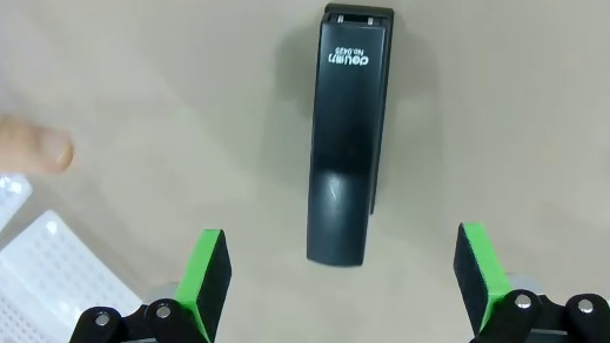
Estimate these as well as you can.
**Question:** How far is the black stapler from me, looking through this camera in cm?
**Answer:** Approximately 16.8 cm.

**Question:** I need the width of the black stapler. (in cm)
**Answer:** Approximately 2.9 cm.

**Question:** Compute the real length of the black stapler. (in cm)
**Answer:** Approximately 11.8 cm.

